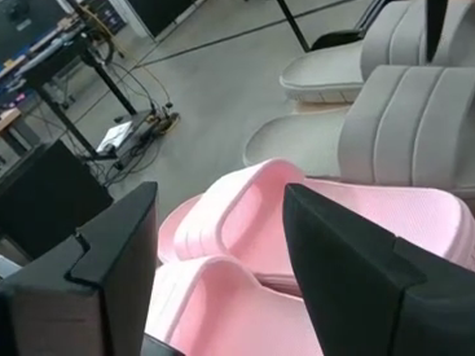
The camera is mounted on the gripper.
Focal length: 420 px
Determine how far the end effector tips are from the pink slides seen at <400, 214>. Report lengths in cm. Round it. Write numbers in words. nineteen centimetres
